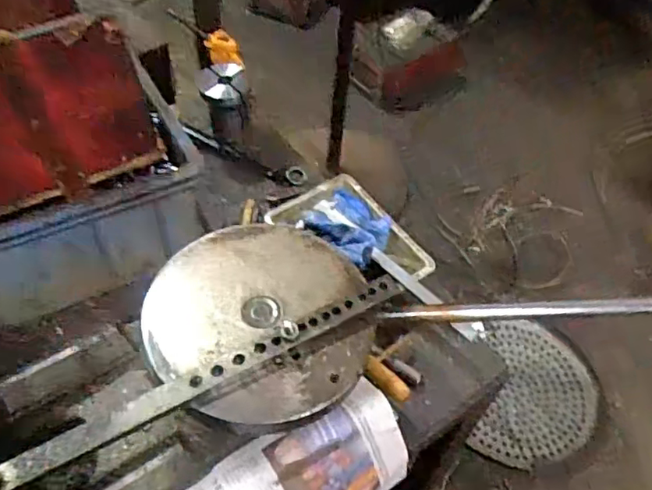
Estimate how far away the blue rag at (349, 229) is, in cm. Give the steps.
Opposite edges: (316, 203), (384, 249)
Actual size ≈ 9.3 cm
Size in pixels = √((384 − 316)² + (249 − 203)²) = 82 px
Focal length ≈ 590 px
Depth = focal length × actual size / size in pixels = 590 × 9.3 / 82 = 66.9 cm
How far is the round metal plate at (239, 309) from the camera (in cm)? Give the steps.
Opposite edges: (140, 326), (375, 327)
Actual size ≈ 19.7 cm
Size in pixels = √((375 − 140)² + (327 − 326)²) = 235 px
Depth = focal length × actual size / size in pixels = 590 × 19.7 / 235 = 49.5 cm
